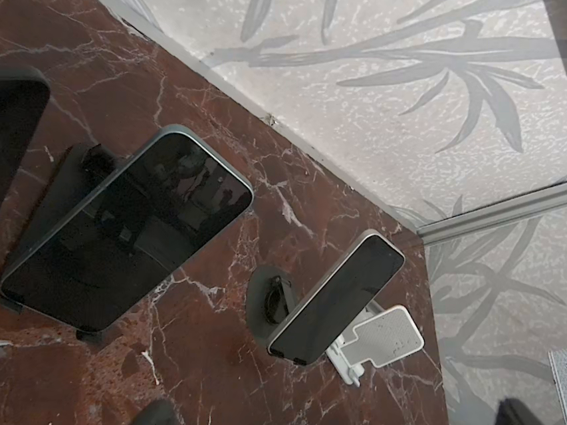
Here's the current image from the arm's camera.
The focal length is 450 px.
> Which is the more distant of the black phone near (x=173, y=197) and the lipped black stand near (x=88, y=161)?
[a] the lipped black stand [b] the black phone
a
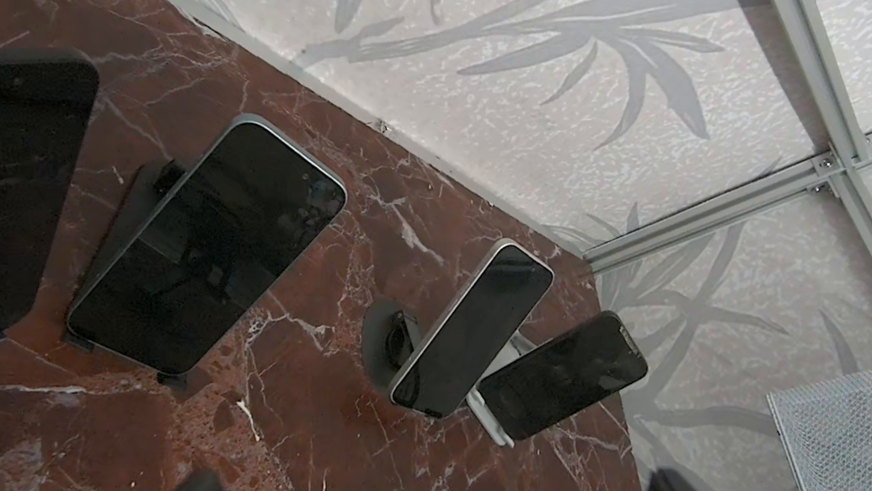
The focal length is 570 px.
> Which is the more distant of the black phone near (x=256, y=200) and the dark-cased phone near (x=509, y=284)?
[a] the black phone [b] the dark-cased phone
b
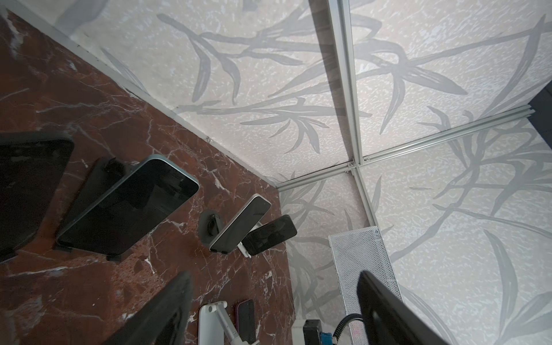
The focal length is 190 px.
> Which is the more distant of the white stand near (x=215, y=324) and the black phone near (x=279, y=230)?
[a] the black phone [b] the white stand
a
